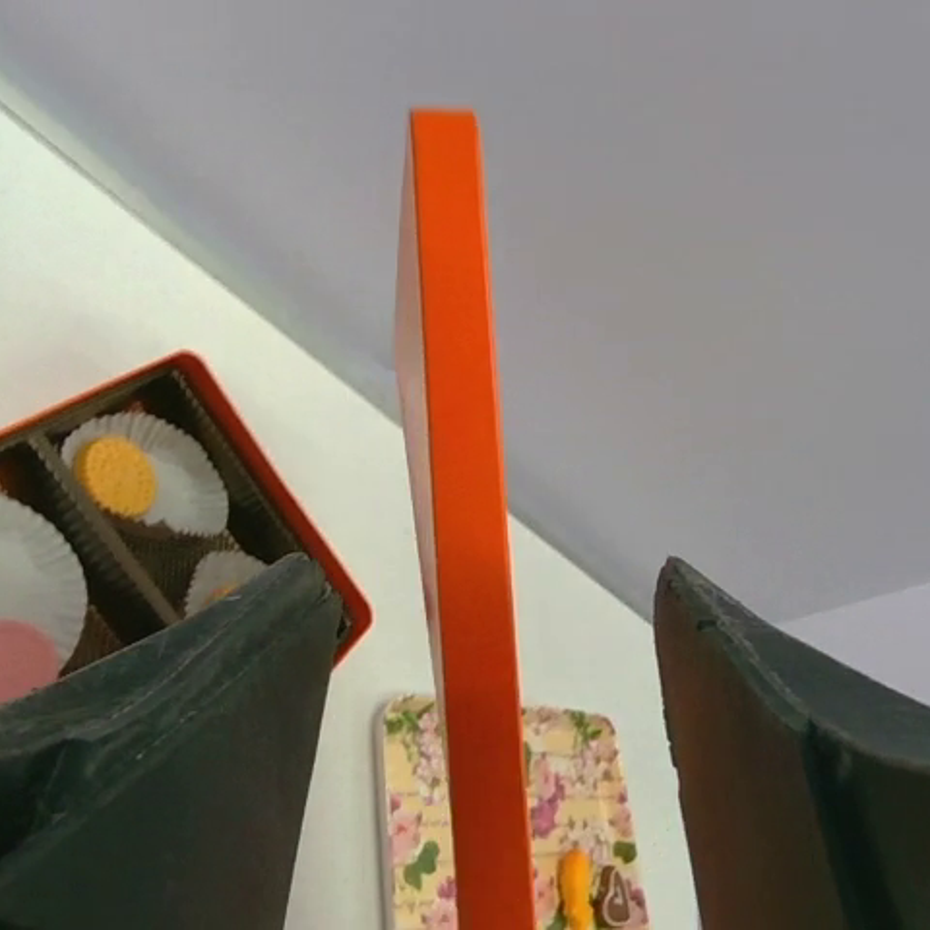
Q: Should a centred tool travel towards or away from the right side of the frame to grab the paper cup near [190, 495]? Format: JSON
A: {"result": "away from"}
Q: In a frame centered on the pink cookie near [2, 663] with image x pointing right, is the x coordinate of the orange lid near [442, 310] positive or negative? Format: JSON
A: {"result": "positive"}
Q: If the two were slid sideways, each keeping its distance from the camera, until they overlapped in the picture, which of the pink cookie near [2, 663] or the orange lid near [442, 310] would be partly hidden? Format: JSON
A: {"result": "the pink cookie"}
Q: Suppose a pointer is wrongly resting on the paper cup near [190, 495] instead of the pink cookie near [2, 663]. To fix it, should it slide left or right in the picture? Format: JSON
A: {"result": "left"}
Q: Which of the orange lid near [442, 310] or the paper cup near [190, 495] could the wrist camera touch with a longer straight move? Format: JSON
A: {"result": "the paper cup"}
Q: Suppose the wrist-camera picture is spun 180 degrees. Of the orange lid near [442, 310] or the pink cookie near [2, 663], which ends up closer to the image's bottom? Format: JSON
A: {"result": "the orange lid"}
